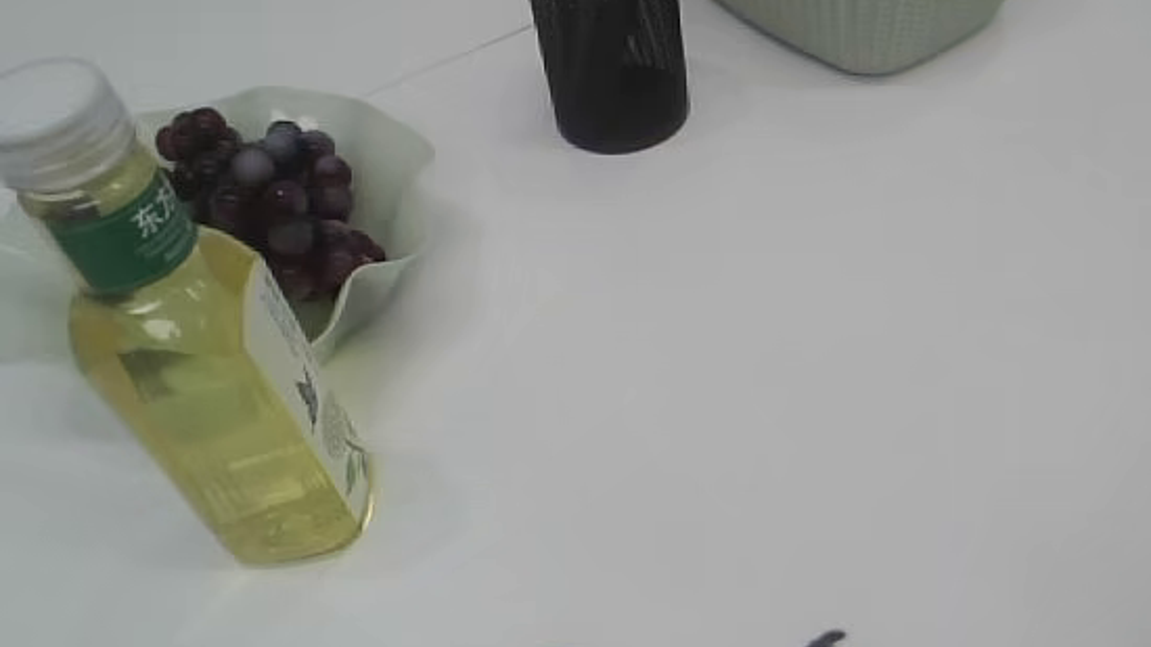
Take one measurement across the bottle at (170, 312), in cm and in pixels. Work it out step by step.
Real span ≈ 20.3 cm
Opposite edges: (35, 64), (305, 559)
Span in the image = √((305 − 35)² + (559 − 64)²) = 564 px
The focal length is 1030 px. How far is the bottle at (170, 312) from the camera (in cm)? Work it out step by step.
Distance = focal length × real span / span in the image = 1030 × 20.3 / 564 = 37.1 cm
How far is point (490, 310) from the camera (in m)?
0.518
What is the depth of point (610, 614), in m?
0.402
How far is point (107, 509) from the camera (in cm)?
46.0
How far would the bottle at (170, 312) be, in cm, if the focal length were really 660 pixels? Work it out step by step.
Distance = focal length × real span / span in the image = 660 × 20.3 / 564 = 23.8 cm
